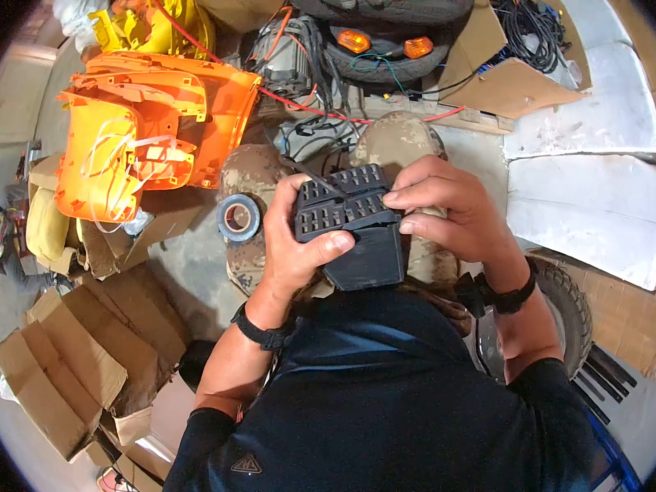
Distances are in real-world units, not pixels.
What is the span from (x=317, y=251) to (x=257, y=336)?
0.15 metres

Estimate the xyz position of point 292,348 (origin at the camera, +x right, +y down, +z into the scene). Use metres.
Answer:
(-0.044, 0.127, 0.292)

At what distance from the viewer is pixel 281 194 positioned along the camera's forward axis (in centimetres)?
25.8

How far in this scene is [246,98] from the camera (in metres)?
0.54

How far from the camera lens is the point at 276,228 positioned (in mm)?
254

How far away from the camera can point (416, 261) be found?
1.268 ft

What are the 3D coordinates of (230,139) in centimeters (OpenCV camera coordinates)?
(-26.2, -28.5, 59.6)

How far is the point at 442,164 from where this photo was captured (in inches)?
7.92

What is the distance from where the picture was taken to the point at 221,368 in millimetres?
289

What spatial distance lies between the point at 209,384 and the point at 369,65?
26.58 inches

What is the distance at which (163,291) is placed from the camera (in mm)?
921

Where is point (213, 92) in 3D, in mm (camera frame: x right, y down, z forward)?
(-289, -383, 498)

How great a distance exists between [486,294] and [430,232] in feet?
0.44

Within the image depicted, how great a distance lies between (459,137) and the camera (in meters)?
0.77

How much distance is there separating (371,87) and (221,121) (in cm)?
43.6

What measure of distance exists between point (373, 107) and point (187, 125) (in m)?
0.52

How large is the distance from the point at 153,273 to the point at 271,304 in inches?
36.63

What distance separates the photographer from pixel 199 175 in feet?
1.99
